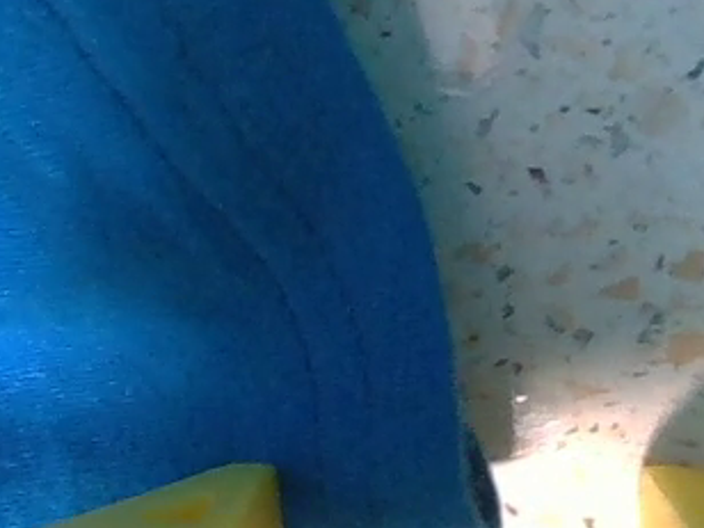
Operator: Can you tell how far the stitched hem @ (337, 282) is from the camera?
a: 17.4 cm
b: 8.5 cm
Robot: b
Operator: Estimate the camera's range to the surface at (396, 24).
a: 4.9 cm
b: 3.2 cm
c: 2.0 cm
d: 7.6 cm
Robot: d
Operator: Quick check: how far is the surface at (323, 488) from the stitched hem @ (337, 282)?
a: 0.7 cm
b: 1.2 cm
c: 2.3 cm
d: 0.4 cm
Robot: c
